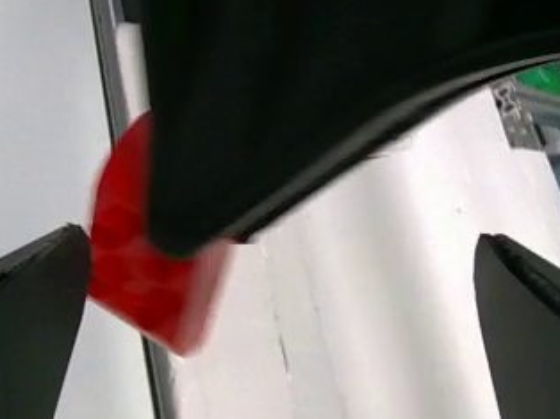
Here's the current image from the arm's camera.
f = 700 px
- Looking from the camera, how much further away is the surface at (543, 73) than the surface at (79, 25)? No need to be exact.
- 451 millimetres.
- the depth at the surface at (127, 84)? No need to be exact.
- 452 millimetres.
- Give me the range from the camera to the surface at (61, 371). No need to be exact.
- 140 millimetres.
